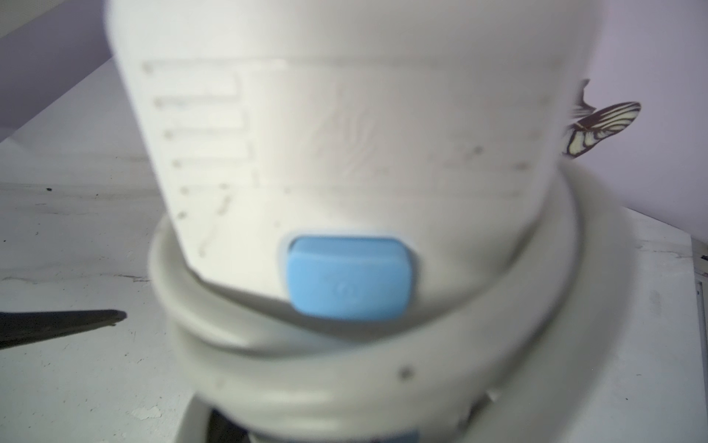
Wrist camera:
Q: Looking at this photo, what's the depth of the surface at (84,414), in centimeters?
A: about 29.0cm
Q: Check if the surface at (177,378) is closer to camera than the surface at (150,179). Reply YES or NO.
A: YES
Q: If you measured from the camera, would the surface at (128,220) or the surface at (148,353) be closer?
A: the surface at (148,353)
